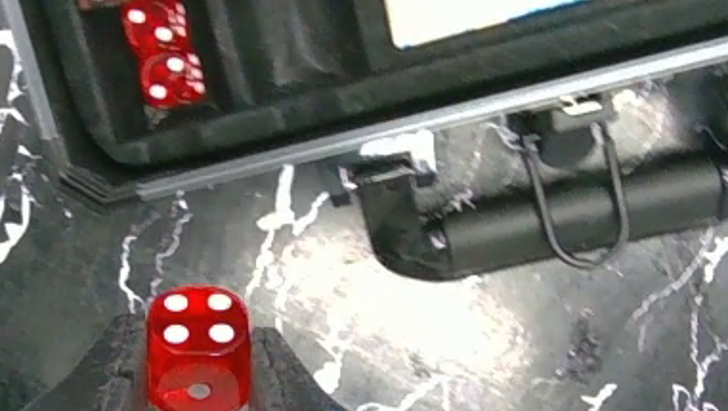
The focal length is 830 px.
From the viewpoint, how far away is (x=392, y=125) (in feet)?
0.82

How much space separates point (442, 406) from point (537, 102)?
13.1cm

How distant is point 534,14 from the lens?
0.26 metres

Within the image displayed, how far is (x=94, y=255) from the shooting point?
1.010 feet

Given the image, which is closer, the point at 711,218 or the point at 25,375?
the point at 711,218

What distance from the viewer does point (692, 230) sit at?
314 millimetres

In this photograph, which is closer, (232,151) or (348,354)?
(232,151)

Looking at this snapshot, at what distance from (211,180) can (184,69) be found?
0.147 feet

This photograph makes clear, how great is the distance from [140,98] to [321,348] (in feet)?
0.39

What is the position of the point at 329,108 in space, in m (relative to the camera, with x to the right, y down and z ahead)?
(-0.012, -0.030, 0.260)

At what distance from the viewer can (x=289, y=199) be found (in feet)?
1.01

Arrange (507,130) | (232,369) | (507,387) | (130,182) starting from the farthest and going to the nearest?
(507,387)
(507,130)
(130,182)
(232,369)

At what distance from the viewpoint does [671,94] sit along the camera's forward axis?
0.30 meters

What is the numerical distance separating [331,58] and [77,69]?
86 mm

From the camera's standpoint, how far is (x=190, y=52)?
0.28 meters

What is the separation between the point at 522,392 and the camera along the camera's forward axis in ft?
1.06

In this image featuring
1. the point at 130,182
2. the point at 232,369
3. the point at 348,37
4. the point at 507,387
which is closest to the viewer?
the point at 232,369

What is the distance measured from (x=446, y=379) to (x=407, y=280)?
0.04 metres

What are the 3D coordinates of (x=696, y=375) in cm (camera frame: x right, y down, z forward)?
(11.9, 6.3, 32.5)

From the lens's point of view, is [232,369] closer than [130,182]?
Yes

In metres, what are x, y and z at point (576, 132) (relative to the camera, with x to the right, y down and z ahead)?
(0.065, -0.023, 0.279)

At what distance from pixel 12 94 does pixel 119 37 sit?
2.29 inches

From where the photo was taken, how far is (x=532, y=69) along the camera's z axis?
257mm
